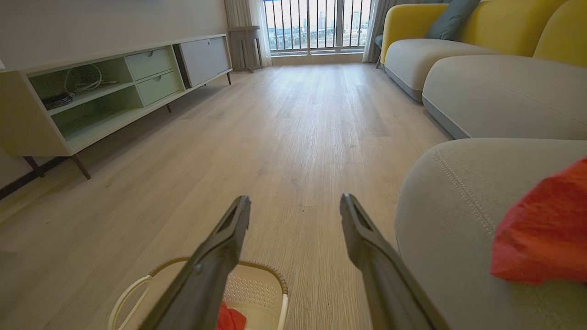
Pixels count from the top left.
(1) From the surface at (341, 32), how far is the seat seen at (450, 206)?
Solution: 3.83m.
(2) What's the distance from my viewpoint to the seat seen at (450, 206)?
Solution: 0.35m.
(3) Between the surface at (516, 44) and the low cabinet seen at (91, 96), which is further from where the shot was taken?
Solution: The surface at (516, 44).
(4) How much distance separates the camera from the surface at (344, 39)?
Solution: 3.55m.
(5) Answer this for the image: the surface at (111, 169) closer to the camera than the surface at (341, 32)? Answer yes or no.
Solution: Yes.
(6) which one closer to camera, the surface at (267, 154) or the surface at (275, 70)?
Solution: The surface at (267, 154).
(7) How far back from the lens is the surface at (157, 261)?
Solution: 0.69m.
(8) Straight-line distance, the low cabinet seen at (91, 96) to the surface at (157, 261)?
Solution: 0.96m.
